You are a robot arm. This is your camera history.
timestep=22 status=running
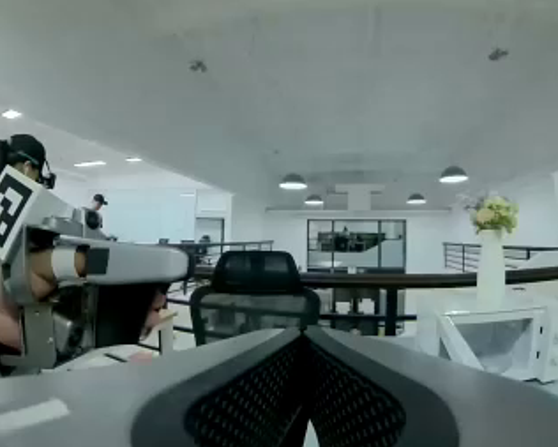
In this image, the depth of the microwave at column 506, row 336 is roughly 0.69 m.
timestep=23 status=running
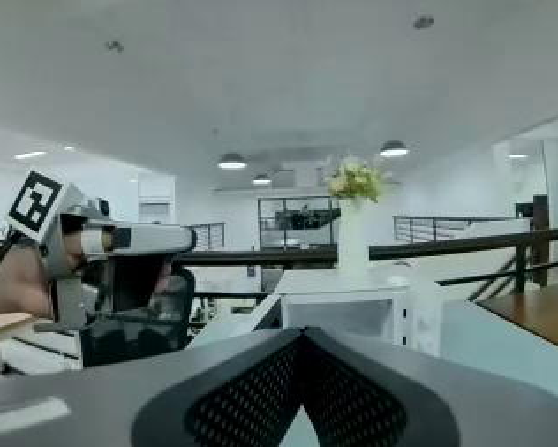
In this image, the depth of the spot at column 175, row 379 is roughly 0.07 m.
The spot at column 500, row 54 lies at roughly 2.35 m from the camera.
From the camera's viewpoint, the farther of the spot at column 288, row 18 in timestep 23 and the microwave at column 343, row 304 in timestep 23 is the spot at column 288, row 18 in timestep 23.
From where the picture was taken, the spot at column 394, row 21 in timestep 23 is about 2.44 m away.
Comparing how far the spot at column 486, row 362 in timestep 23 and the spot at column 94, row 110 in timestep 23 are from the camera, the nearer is the spot at column 486, row 362 in timestep 23.
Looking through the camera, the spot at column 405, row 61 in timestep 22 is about 2.74 m away.
